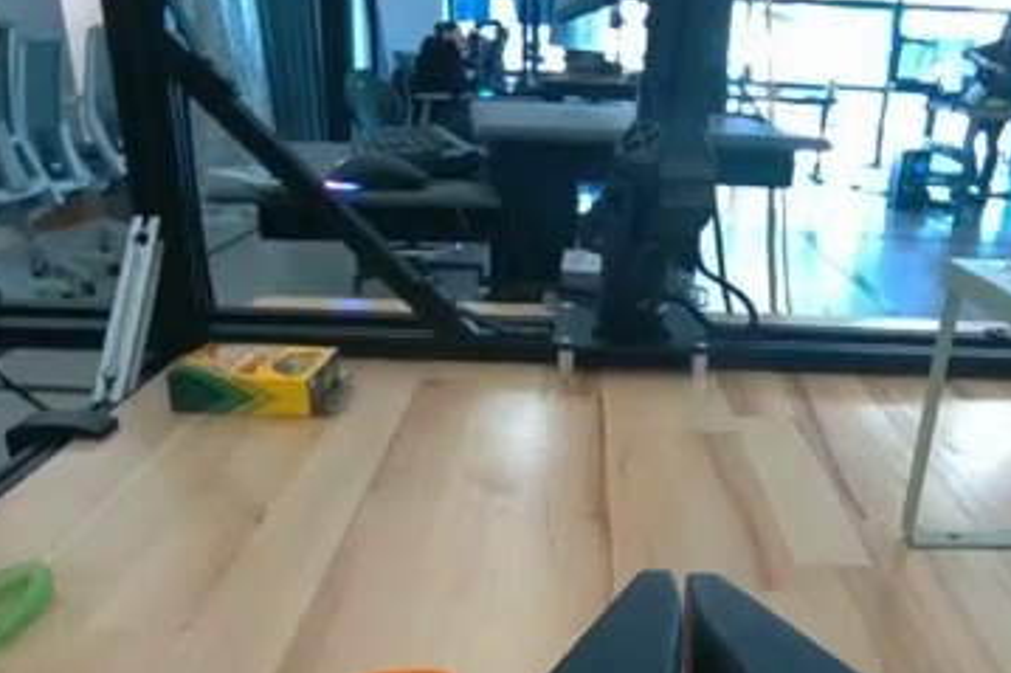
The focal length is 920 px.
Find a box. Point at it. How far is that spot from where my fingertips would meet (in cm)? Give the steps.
Where the fingertips would meet: at (696, 611), depth ≈ 10.9 cm
Box: at (229, 378), depth ≈ 61.2 cm
Forward = object depth − fingertip depth = 61.2 − 10.9 = 50.3 cm
Right of the fingertips ≈ -26.5 cm
Down from the fingertips ≈ -7.0 cm
Distance = √(forward² + right² + down²) = √(50.3² + (-26.5)² + (-7.0)²) = 57.3 cm
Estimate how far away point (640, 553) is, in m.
0.47
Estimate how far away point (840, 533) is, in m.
0.50
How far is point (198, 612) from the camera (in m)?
0.41
